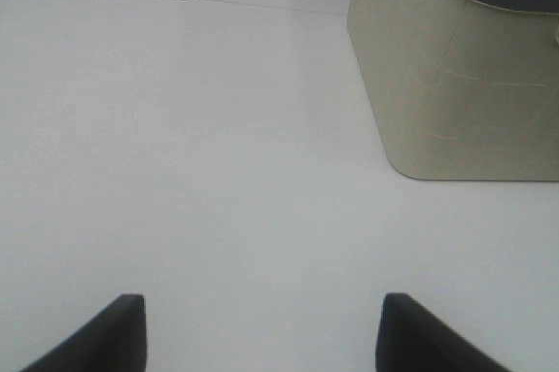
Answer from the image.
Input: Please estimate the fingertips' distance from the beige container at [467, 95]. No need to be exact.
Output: ~0.33 m.
